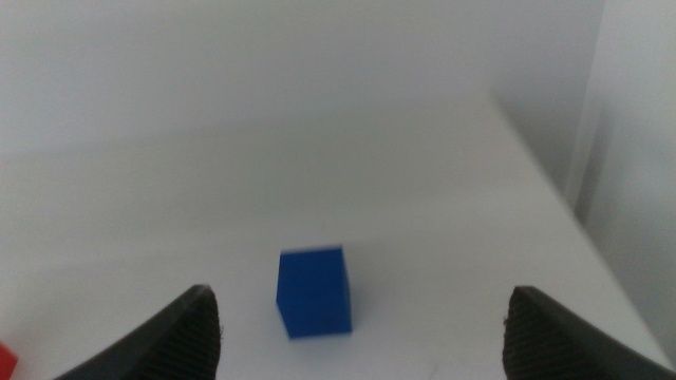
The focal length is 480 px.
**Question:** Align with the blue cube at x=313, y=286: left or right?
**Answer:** Going by the photo, left.

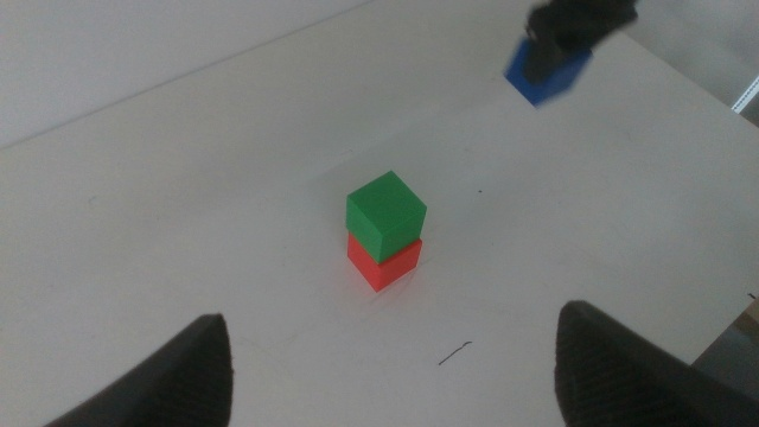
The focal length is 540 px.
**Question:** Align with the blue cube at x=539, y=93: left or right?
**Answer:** Going by the photo, right.

